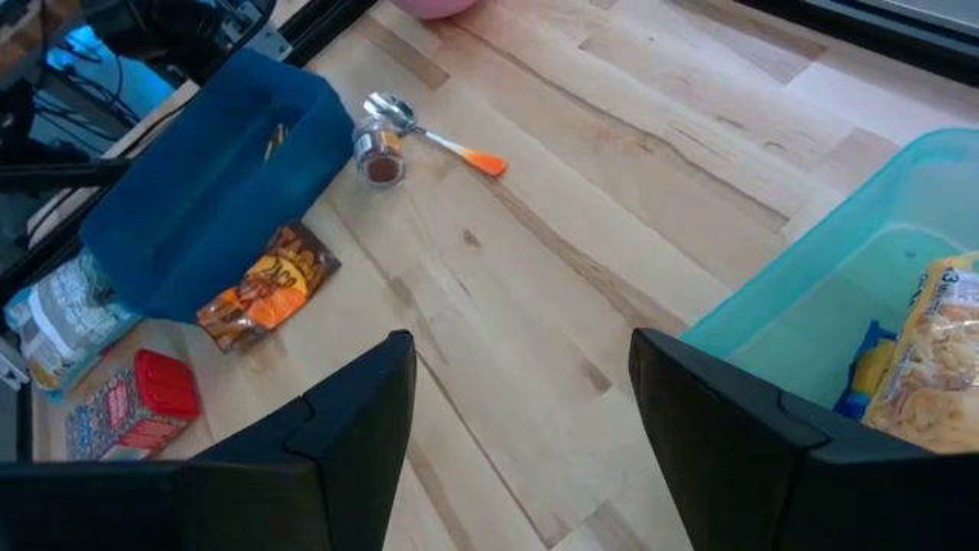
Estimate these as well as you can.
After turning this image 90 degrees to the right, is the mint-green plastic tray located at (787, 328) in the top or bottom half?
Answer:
Bottom
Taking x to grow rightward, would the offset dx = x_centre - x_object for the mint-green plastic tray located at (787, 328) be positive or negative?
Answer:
Negative
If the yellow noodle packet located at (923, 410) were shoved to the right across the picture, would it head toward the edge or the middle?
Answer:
The edge
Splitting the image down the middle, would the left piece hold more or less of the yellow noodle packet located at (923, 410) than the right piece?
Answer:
Less
